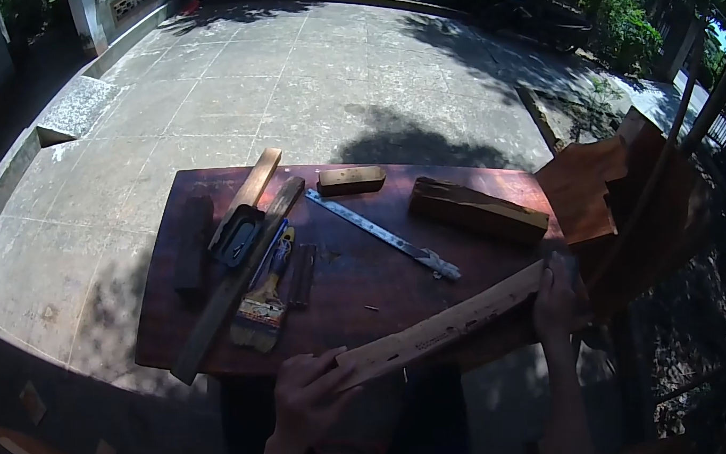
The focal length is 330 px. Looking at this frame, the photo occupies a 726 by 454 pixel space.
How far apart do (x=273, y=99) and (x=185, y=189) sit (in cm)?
178.0

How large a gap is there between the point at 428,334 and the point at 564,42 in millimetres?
5340

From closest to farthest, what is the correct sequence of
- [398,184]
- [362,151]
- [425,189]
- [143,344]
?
[143,344] < [425,189] < [398,184] < [362,151]

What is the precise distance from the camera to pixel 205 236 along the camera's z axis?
465 mm

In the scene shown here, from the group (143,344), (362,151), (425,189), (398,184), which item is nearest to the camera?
(143,344)

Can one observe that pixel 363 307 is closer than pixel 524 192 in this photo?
Yes

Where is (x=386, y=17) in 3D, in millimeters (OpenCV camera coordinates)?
(306, -2502, 3347)

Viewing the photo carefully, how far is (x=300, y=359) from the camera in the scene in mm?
403

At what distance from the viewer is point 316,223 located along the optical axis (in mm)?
562

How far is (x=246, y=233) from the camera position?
0.504 m

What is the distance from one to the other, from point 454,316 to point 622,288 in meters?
1.668

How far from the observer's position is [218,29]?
2751 mm

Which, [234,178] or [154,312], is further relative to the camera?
[234,178]

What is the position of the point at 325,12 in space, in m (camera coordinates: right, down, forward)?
(-0.415, -2.528, 3.235)

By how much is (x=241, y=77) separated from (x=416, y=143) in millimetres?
1463

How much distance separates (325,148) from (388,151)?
375mm

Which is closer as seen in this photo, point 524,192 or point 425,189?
point 425,189

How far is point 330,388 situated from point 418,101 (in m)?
2.324

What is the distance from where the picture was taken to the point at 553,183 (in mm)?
1278

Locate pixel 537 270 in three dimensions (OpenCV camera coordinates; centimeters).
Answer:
(30.7, 7.6, 51.3)

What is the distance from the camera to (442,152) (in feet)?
6.457

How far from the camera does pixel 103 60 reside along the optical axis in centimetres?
215.1

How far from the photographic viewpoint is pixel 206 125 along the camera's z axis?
184.4 centimetres
